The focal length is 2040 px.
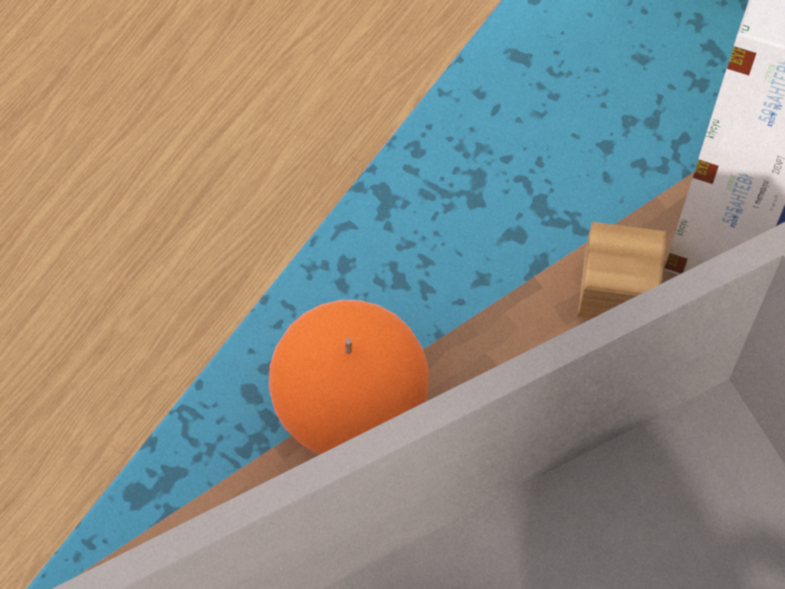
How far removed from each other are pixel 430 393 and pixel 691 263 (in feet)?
0.395

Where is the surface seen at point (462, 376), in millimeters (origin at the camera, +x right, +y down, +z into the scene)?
(29, 33, 833)

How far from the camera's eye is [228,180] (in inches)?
74.99

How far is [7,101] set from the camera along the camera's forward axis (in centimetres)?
193.7

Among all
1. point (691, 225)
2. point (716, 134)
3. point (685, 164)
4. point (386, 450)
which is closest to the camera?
point (386, 450)

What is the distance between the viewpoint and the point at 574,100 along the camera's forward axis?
35.04 inches

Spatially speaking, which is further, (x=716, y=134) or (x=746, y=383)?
(x=746, y=383)

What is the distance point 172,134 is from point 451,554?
117.6 centimetres

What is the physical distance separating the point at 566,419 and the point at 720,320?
6.8cm

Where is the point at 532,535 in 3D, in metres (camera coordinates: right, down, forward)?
(0.055, 0.095, 0.803)

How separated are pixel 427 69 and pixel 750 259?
125.4 cm

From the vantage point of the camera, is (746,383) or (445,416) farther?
(746,383)

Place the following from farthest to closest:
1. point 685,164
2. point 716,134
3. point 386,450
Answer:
1. point 685,164
2. point 716,134
3. point 386,450

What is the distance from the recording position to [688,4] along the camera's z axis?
911 mm

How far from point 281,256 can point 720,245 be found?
1.081 metres

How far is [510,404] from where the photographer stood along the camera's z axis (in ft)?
2.341

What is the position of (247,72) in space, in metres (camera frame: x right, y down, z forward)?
(-0.138, -0.213, 1.953)

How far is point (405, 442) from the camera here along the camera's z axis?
27.30 inches

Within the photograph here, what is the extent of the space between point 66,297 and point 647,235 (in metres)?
1.102

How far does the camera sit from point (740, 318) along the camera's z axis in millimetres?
766

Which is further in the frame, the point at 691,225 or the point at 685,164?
the point at 685,164

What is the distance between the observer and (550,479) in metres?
0.812

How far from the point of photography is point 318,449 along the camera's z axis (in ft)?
2.589
